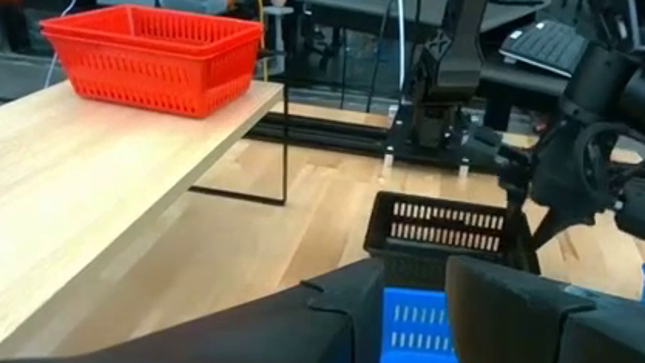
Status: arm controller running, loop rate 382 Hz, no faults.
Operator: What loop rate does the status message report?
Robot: The reported loop rate is 382 Hz.
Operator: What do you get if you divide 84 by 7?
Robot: 84 divided by 7 is 12.
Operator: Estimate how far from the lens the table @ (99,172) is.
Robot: About 35.3 centimetres.
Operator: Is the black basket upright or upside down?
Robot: Upright
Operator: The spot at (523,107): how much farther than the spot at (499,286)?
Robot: About 93.7 centimetres.
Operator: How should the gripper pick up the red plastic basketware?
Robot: Grip the rim gently and lift it level
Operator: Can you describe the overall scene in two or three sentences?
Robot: This is a robot workspace with pale wooden surfaces, slotted plastic baskets and black robotic arms. Dark gripper fingers reach in from the bottom edge, and a keyboard and cables can be seen in the background.
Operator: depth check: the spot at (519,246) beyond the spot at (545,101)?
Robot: No.
